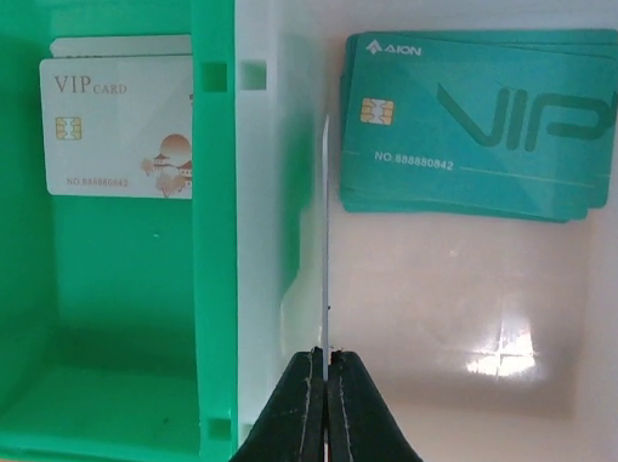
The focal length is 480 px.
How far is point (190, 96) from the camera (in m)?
0.18
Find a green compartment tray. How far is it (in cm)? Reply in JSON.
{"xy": [86, 308], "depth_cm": 21.2}
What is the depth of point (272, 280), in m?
0.12
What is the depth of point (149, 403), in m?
0.19
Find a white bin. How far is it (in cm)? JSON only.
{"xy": [537, 355], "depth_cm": 18.3}
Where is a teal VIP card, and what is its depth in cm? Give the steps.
Location: (512, 120)
Endpoints: (344, 126), (612, 126)
Apparent size = 612 - 344 = 268 px
Actual size: about 8.9 cm
Distance = focal length * actual size / apparent size = 480 * 8.9 / 268 = 15.9 cm
